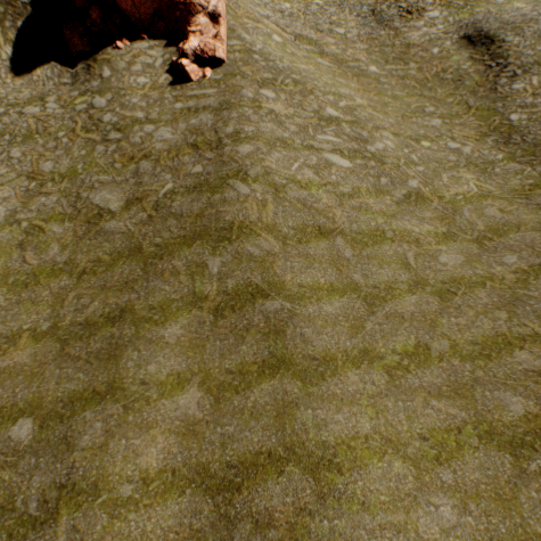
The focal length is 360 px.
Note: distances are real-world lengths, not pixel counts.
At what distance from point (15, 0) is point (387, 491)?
34.7 meters

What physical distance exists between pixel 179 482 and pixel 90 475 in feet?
9.08

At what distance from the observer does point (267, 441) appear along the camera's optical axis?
11033mm

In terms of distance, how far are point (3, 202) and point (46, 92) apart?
900cm

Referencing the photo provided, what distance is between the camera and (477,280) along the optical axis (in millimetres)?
14689

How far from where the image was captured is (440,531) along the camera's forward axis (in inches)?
353

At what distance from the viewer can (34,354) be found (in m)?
14.8

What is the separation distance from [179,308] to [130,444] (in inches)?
201

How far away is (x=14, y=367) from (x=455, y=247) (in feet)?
62.1

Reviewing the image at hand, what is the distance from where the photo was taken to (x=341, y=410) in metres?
11.3

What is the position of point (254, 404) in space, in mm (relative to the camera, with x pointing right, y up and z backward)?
(-490, -4506, -11957)

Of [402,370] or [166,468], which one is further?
[402,370]

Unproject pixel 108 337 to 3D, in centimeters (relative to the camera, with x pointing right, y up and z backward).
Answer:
(-610, -263, -1446)

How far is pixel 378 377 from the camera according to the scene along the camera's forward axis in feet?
39.6

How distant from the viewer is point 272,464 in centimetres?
1058

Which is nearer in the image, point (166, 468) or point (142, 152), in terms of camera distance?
point (166, 468)

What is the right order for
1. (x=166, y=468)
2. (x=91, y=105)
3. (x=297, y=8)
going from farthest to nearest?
1. (x=297, y=8)
2. (x=91, y=105)
3. (x=166, y=468)

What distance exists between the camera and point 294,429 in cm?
1104

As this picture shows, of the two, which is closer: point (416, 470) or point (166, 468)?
point (416, 470)

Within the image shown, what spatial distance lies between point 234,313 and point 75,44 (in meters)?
23.3

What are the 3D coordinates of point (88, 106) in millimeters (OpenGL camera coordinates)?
(-10660, 9635, -23675)

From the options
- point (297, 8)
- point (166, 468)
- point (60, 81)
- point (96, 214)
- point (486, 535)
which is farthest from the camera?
point (297, 8)

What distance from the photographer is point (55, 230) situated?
18712mm
